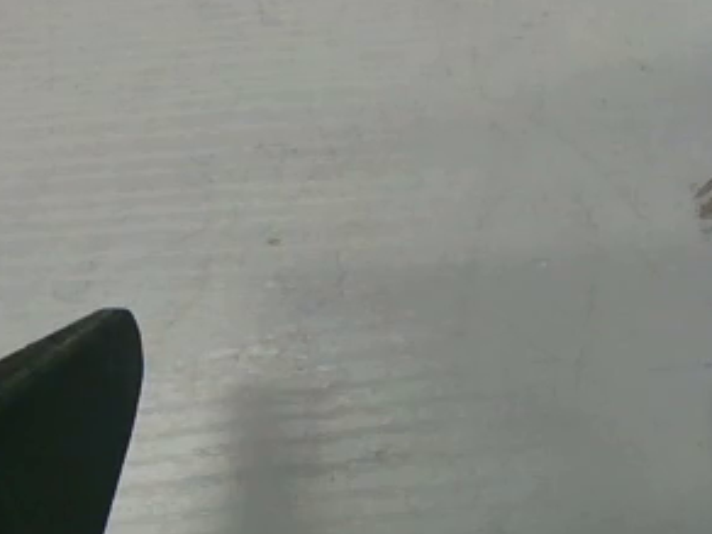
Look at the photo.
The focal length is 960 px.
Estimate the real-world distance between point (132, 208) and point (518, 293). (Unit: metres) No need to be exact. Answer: Approx. 0.08 m
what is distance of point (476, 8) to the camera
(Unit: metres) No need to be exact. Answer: Approx. 0.20 m
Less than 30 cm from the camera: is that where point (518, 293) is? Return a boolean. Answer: True
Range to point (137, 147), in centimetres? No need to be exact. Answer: Approx. 21 cm
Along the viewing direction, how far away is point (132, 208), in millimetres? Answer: Approx. 201 mm
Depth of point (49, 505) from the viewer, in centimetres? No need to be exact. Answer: Approx. 12 cm
